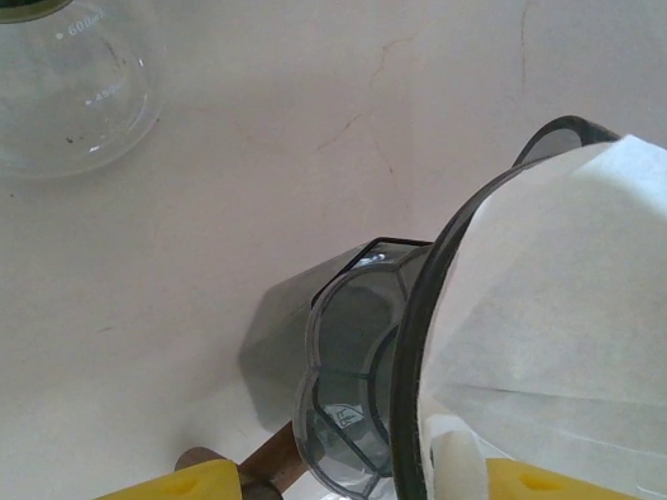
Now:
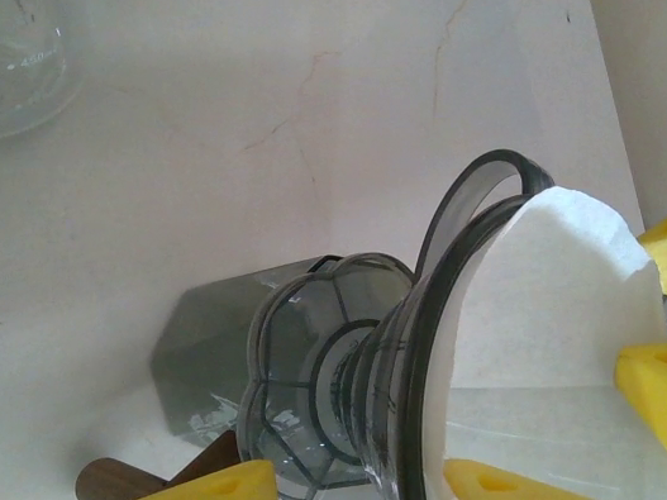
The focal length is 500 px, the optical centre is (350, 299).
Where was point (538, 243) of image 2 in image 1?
[573, 191]
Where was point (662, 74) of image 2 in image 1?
out of view
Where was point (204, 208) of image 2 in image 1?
[281, 209]
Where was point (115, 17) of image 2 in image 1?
[190, 45]
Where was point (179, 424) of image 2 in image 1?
[268, 417]
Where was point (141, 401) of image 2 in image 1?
[232, 395]
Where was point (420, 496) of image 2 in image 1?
moved
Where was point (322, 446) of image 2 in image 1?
[379, 435]
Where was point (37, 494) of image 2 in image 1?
[146, 477]
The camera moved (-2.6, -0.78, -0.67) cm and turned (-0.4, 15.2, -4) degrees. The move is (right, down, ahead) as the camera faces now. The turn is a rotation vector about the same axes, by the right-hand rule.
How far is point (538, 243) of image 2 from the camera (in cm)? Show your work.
Match in image 1: (573, 191)
Lens distortion: small
Without the rotation = (573, 191) rotated by (0.4, -15.2, 4) degrees = (434, 206)
Shift in x = 434 - 538 = -104 px
Pixels from centre = 434 - 350 = 84 px
Depth = (focal length * move right - pixels from centre * move ahead) / shift = (500 * (-2.6) - 84 * (-0.67)) / (-104) = (-1300 - (-56.28)) / (-104) = -1243.72 / (-104) = 12.0 cm
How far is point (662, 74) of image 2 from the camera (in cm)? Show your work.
Match in image 1: out of view, so can't triangulate
Estimated depth ~ 56.2 cm
